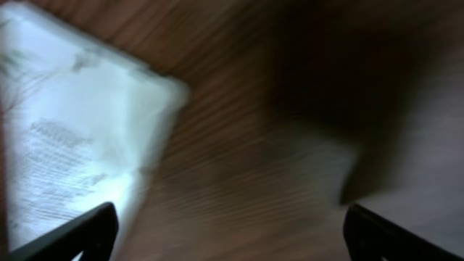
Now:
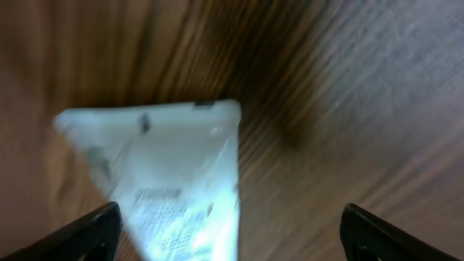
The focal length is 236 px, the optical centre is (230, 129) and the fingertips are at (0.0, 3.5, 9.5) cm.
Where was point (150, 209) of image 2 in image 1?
[41, 144]
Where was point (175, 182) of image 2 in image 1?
[83, 130]
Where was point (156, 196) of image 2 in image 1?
[53, 135]
